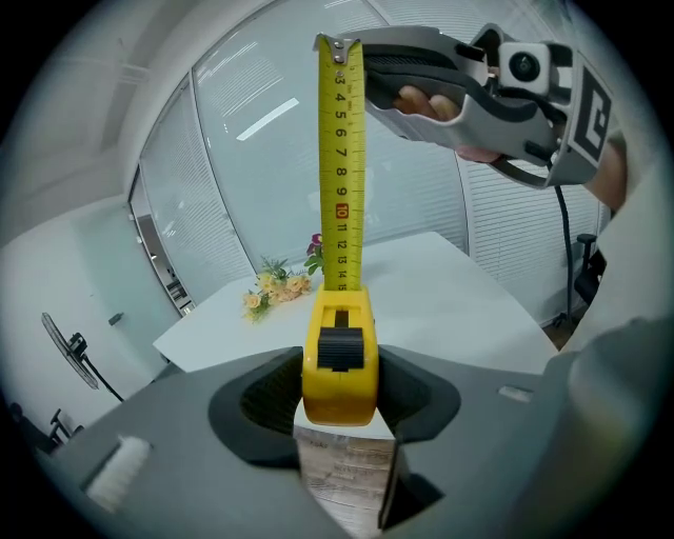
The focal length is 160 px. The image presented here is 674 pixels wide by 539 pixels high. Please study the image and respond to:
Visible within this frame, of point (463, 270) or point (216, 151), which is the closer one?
point (463, 270)

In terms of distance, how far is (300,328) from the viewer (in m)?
0.312

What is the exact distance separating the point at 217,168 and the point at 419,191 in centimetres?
100.7

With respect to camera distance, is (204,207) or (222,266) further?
(222,266)

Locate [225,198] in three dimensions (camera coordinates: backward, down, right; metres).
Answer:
(-0.727, -0.388, -0.609)

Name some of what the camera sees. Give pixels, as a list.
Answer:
- yellow tape [342,158]

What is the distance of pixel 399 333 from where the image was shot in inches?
8.82

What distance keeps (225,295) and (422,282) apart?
2.846ft

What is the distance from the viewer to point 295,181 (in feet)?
2.037

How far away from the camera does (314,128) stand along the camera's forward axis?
1.666 ft

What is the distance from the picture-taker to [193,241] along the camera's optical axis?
3.024 ft

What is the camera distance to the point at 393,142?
0.474 m

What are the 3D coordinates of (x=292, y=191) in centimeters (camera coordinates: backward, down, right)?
(-64.2, -34.2, -19.6)

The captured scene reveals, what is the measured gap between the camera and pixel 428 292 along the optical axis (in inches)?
11.02

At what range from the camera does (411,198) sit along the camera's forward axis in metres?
0.549

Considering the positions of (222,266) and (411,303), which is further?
(222,266)

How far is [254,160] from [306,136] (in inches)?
11.02

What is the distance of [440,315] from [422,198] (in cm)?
49.7
